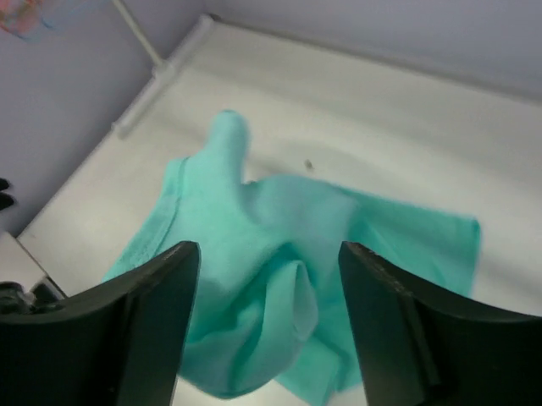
- depth of the surface at (124,145): 0.782m.
- depth of the surface at (100,324): 0.065m.
- depth of the surface at (180,52): 0.822m.
- depth of the surface at (380,249): 0.500m.
- depth of the surface at (30,161): 0.706m.
- depth of the surface at (521,187): 0.482m.
- the surface at (187,388) → the surface at (521,187) length: 0.573m.
- the surface at (380,249) / the surface at (100,324) distance: 0.482m.
